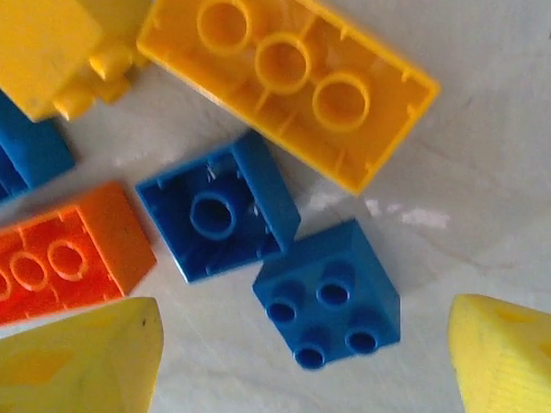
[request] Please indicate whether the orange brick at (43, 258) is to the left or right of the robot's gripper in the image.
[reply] left
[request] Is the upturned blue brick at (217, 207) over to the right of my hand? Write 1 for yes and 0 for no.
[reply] 0
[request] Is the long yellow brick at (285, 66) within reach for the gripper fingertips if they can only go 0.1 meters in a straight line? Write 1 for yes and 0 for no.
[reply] 1
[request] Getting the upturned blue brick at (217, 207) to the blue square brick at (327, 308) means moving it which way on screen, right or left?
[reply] right
